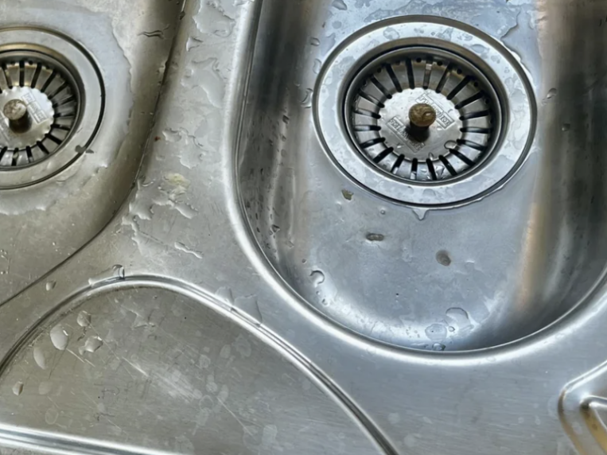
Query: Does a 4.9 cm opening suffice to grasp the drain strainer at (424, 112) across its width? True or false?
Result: False
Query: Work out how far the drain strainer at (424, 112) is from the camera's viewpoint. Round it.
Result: About 50 cm
